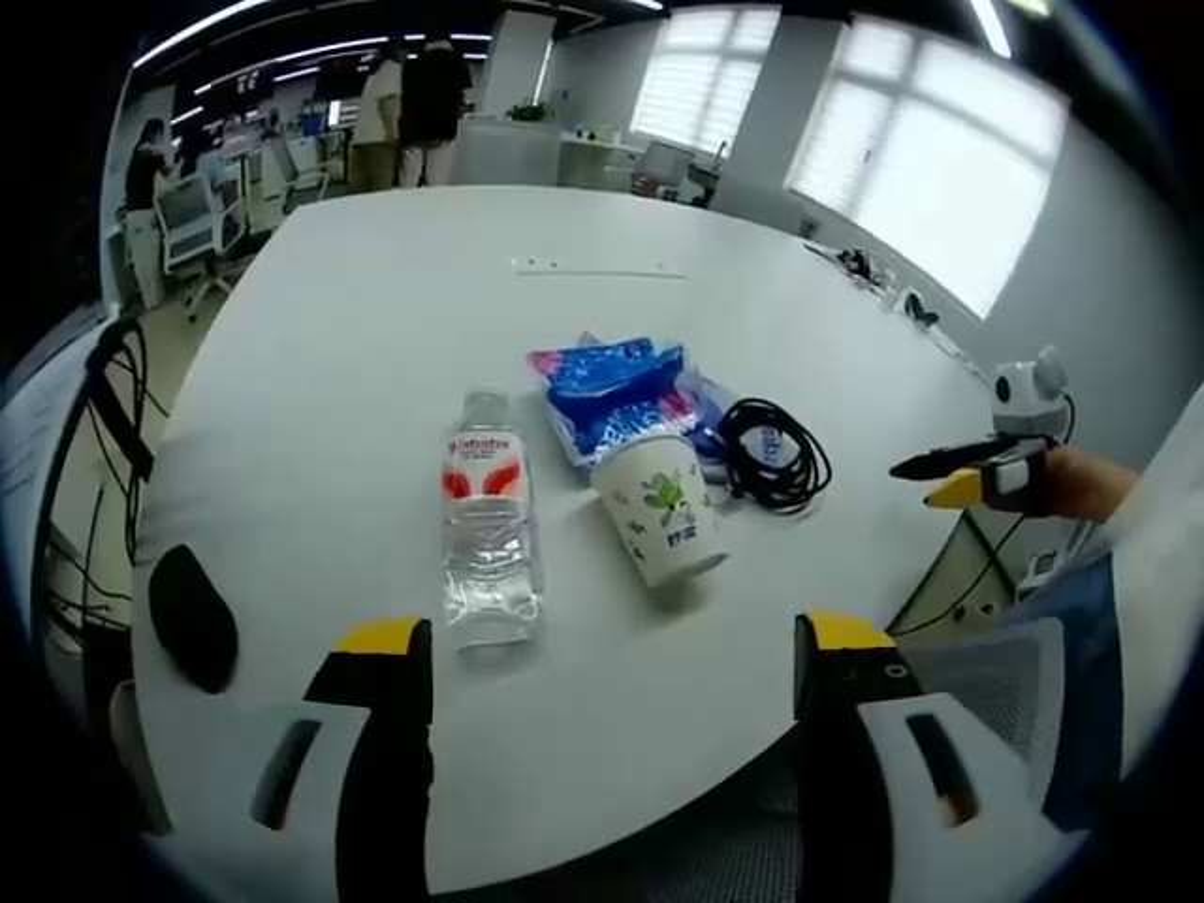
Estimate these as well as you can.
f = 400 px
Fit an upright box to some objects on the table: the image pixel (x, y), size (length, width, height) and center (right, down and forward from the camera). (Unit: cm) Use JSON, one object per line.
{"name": "clear plastic water bottle", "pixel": [493, 589], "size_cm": [15.4, 5.1, 5.6], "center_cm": [-6.8, 3.2, 22.7]}
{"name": "white paper cup", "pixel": [653, 491], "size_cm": [8.1, 5.8, 6.2], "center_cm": [2.9, 4.6, 23.9]}

